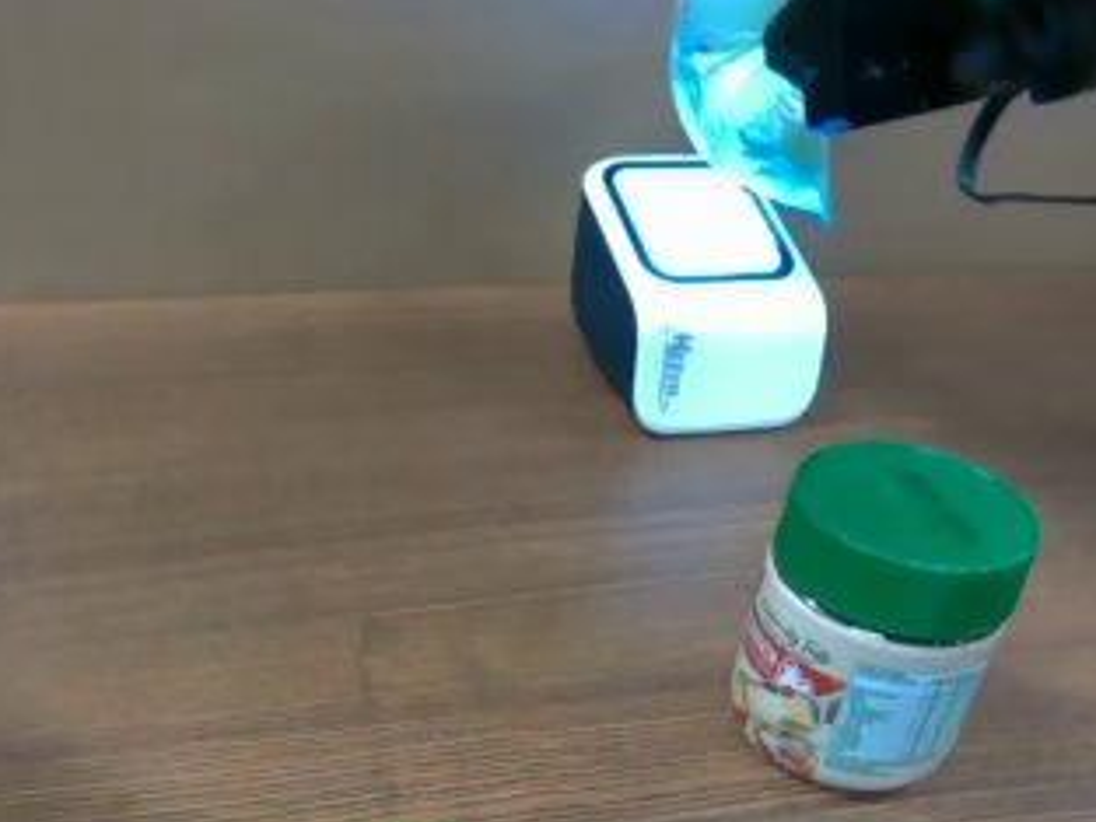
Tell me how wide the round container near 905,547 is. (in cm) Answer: 6.2 cm or so.
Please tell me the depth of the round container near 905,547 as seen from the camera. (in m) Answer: 0.293 m from the camera.
